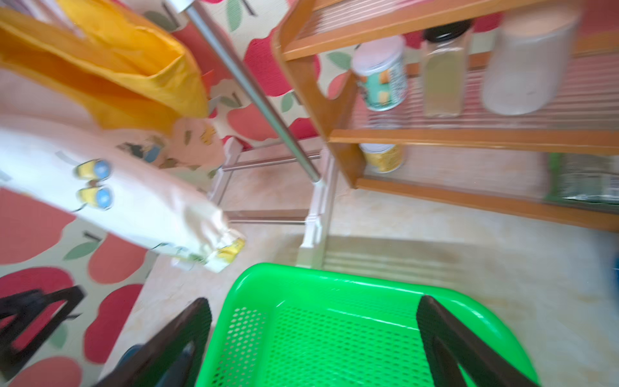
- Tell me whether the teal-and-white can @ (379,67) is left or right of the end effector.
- Right.
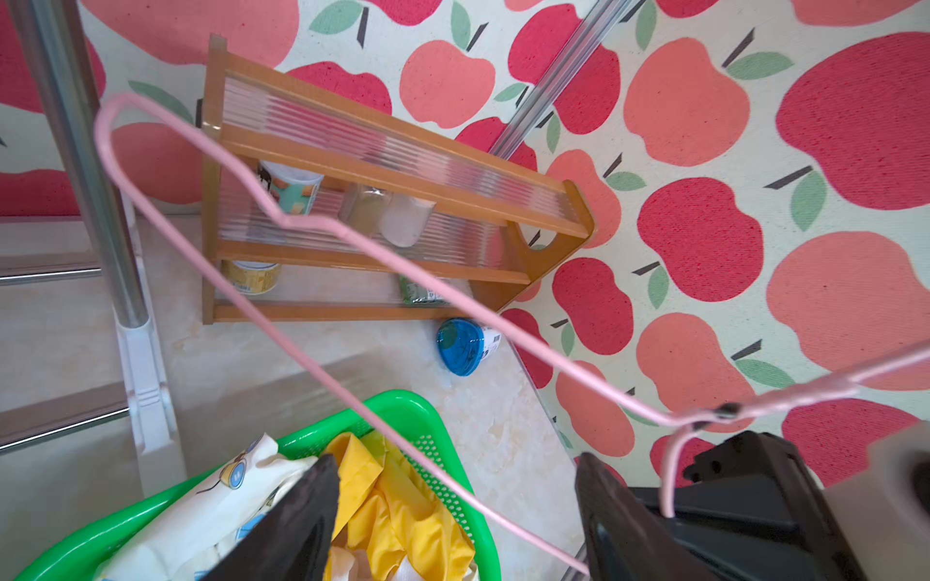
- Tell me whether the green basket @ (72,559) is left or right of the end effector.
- Left.
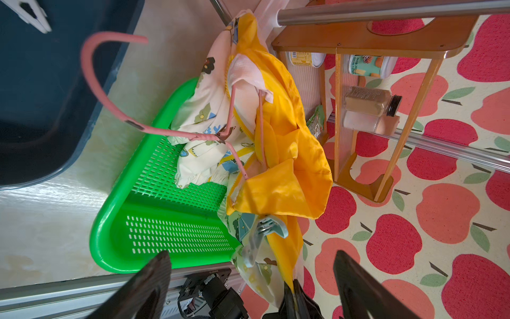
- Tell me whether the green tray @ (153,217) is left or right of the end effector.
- Left.
